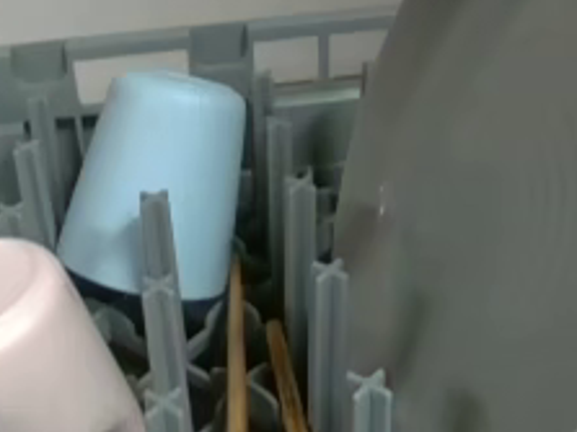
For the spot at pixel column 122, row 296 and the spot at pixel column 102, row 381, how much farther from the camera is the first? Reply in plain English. Roughly 94 mm farther from the camera.
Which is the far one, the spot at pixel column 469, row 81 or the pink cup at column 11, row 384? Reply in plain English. It's the spot at pixel column 469, row 81.
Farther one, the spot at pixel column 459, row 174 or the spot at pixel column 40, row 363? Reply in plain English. That's the spot at pixel column 459, row 174.
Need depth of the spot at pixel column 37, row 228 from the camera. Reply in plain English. Roughly 396 mm.
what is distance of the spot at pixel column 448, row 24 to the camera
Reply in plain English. About 305 mm.
